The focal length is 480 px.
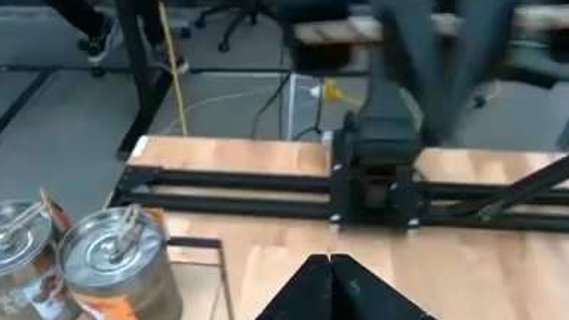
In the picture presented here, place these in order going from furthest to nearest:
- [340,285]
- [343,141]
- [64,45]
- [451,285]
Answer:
[64,45] → [343,141] → [451,285] → [340,285]

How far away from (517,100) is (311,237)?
2.161 m

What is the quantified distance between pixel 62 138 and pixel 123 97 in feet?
1.351

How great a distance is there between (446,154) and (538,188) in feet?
0.615

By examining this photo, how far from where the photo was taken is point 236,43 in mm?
2985

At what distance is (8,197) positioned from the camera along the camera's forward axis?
195.5cm

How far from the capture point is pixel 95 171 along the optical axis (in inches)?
82.03

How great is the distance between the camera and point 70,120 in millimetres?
2386

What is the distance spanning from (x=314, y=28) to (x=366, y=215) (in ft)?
1.361

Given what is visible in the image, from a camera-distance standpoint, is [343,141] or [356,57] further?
[343,141]

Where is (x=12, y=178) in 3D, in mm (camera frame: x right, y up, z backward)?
(-1174, -81, -2048)

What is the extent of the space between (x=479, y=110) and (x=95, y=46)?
80.20 inches

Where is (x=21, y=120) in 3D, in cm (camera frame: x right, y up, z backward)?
(-131.6, 19.5, -239.2)

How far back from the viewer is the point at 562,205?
68.8 cm

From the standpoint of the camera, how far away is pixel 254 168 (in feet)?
2.513

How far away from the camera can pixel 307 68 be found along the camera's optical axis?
1.020 feet

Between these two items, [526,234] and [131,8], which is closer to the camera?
[526,234]

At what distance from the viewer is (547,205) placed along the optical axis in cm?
68.9

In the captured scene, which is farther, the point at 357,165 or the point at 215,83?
the point at 215,83

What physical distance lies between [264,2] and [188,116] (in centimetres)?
112.4

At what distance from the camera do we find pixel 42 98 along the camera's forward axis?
8.368 ft

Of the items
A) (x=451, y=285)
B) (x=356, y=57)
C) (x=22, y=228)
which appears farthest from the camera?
(x=451, y=285)

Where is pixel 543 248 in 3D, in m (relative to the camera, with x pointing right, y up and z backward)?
(0.350, -0.120, -0.641)
